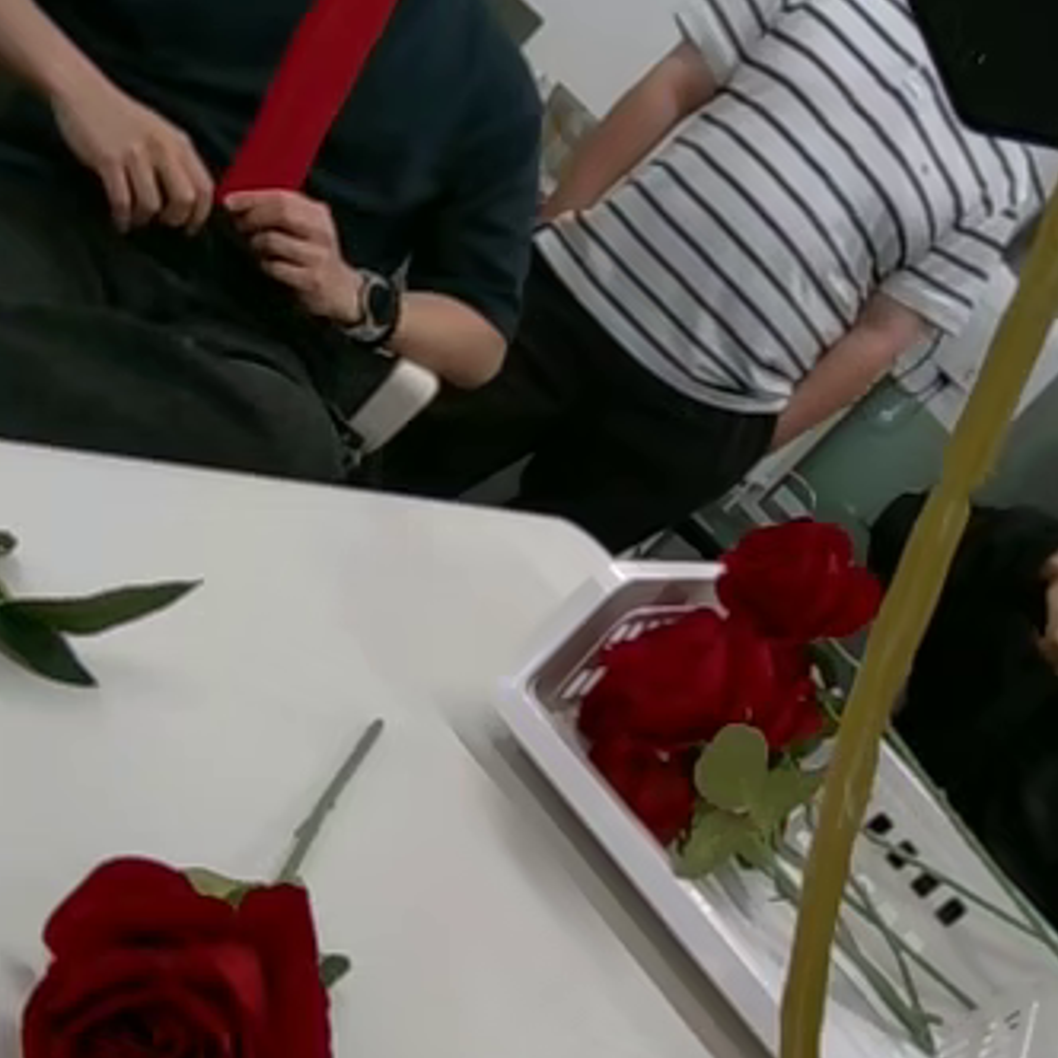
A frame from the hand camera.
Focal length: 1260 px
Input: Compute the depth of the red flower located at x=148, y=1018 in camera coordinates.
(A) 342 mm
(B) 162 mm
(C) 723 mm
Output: A
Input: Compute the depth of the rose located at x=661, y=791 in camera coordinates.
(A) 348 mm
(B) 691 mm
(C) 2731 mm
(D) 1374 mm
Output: B
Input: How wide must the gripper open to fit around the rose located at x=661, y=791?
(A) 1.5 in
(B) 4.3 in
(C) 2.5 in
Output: A
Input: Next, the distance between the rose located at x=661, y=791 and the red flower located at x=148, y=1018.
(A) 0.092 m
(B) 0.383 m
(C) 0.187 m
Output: B
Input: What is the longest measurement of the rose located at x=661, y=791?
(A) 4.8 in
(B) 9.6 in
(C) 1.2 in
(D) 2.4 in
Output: D
